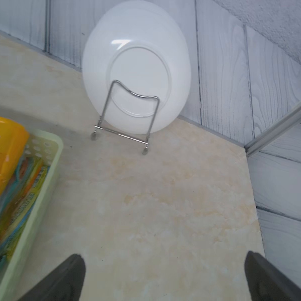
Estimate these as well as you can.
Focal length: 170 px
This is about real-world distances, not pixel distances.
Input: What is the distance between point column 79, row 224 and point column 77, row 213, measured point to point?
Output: The vector from point column 79, row 224 to point column 77, row 213 has a length of 18 millimeters.
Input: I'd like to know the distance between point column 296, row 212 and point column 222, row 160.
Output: The real-world distance between point column 296, row 212 and point column 222, row 160 is approximately 222 millimeters.
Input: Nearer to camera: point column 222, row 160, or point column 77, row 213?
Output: When point column 222, row 160 and point column 77, row 213 are compared by distance to the camera, the closer is point column 77, row 213.
